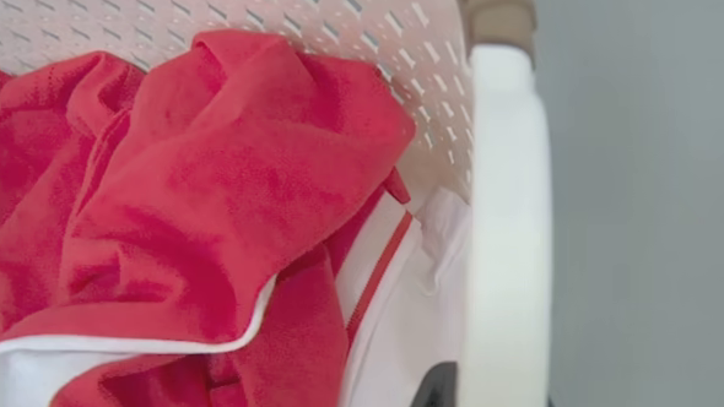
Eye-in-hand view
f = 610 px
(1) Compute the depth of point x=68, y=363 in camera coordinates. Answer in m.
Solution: around 0.148 m
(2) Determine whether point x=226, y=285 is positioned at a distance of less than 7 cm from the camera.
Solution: no
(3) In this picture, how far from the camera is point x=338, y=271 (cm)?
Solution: around 17.2 cm
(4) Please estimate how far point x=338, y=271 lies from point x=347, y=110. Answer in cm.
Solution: around 4.5 cm
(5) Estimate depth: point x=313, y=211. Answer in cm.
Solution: around 15.7 cm
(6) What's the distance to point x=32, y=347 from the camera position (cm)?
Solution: around 14.6 cm
